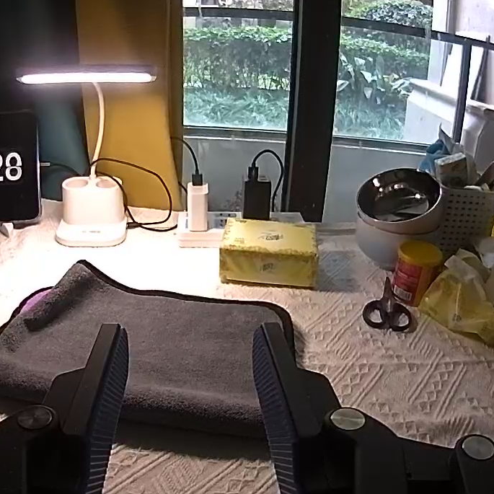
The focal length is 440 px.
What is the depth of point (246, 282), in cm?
55.4
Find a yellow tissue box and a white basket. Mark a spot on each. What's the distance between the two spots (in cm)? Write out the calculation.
Yellow tissue box: at (257, 252), depth ~ 53.0 cm
White basket: at (469, 210), depth ~ 53.4 cm
Difference across the image ~ 31.5 cm
Depth difference = 53.4 - 53.0 = 0.4 cm
Total distance = sqrt(difference across the image**2 + depth difference**2) = sqrt(31.5**2 + 0.4**2) = 31.5 cm
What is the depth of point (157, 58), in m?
0.575
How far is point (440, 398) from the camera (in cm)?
34.5
